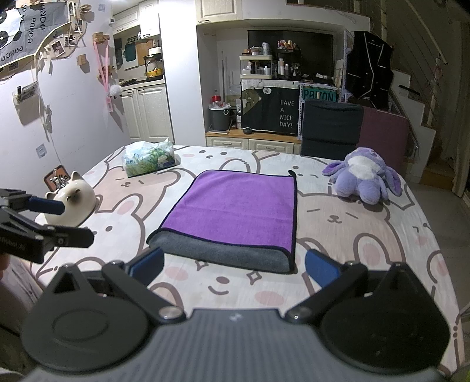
Q1. Could you tell me how far apart the purple plush toy at (361,174) and the grey underside at (258,259) really are in centimeters?
A1. 36.9

Q2. Quick one: depth of the plastic-wrapped pack in centimeters?
A2. 66.9

Q3. Is the grey underside at (258,259) nearer to the camera than the purple plush toy, or the other way round?
A3. grey underside

